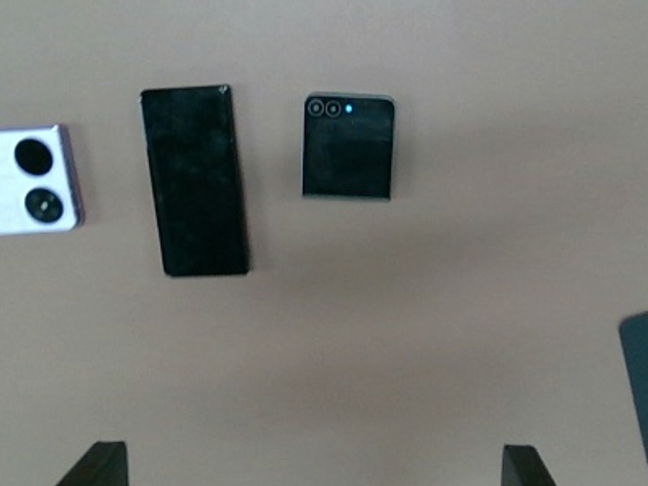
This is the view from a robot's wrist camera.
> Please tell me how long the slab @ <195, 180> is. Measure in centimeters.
15.5 cm
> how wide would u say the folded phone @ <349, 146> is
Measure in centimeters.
7.0 cm
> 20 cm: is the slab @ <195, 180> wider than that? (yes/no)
no
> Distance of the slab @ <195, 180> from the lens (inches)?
20.1 in
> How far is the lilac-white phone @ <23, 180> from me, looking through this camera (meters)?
0.505 m
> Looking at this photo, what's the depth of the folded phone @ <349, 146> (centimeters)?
50.5 cm
